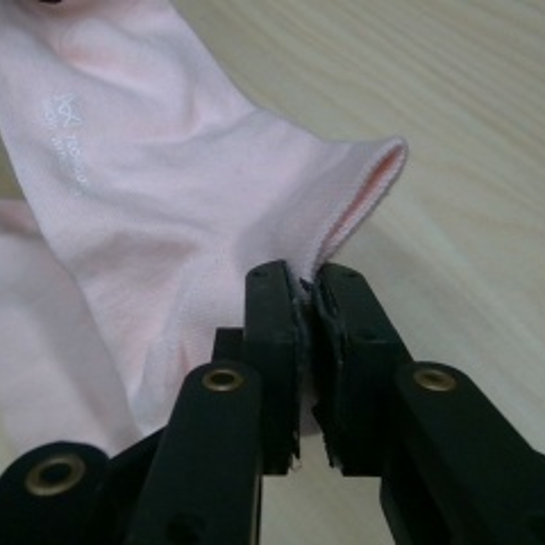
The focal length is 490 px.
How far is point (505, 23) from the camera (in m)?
0.245
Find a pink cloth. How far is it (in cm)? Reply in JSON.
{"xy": [182, 189], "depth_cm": 12.9}
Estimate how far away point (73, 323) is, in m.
0.195
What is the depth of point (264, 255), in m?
0.110
